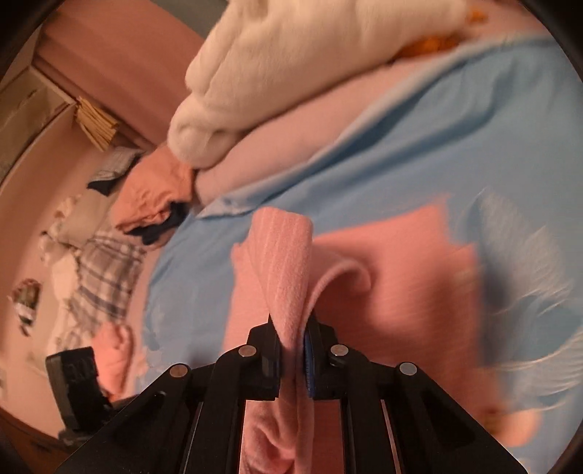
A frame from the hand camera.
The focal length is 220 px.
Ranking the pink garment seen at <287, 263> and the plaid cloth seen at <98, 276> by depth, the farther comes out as the plaid cloth.
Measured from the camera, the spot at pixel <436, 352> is 0.12 metres away.
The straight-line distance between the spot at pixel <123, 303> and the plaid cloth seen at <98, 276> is 0.16 metres.
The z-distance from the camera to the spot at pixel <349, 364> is 0.07 metres.
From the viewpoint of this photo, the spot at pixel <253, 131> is 0.35 metres away.
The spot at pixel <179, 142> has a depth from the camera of 0.36 metres.
